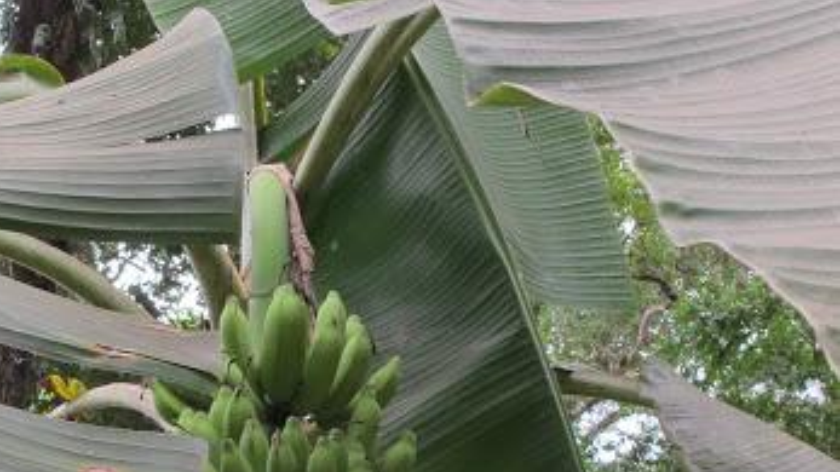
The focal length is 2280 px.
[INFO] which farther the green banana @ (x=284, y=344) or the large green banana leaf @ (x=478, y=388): The large green banana leaf.
